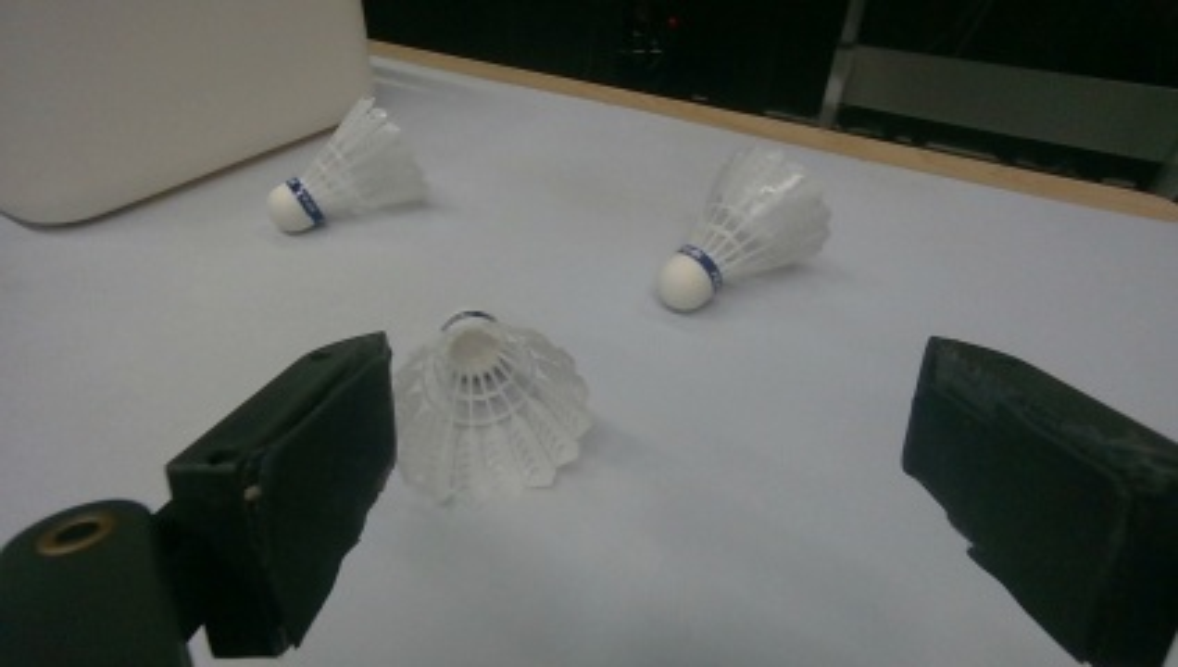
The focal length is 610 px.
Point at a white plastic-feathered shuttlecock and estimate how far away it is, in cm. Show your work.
Location: (362, 176)
Endpoints: (314, 226), (402, 137)
Size in pixels = sqrt((402 - 314)^2 + (226 - 137)^2) = 125 px
Physical size: about 6.8 cm
Distance = focal length * physical size / size in pixels = 610 * 6.8 / 125 = 33.2 cm
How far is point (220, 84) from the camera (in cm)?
35.3
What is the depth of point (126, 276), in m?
0.30
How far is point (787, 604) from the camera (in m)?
0.17
